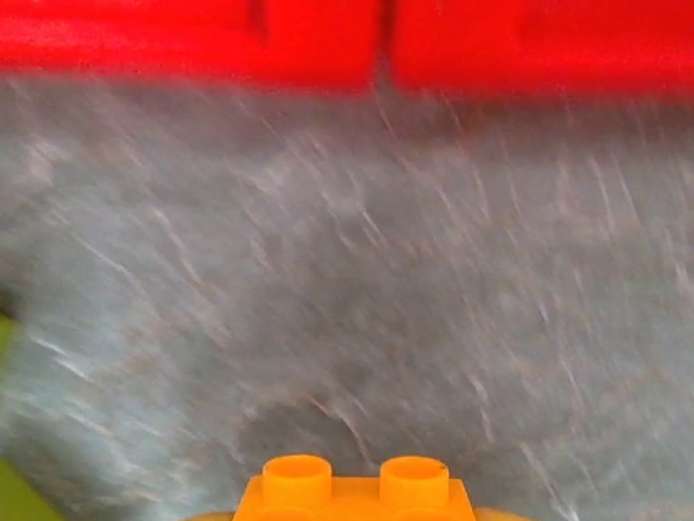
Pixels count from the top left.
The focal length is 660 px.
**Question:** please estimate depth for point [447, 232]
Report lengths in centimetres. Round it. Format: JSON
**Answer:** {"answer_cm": 12}

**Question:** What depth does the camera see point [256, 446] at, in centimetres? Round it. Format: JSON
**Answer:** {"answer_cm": 12}

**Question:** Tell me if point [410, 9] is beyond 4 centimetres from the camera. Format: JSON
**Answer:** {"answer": true}

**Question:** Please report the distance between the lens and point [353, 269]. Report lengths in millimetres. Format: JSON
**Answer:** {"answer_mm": 121}

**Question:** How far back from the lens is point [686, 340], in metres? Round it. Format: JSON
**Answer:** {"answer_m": 0.12}

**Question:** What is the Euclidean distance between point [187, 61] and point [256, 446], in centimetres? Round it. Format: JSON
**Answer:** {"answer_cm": 7}

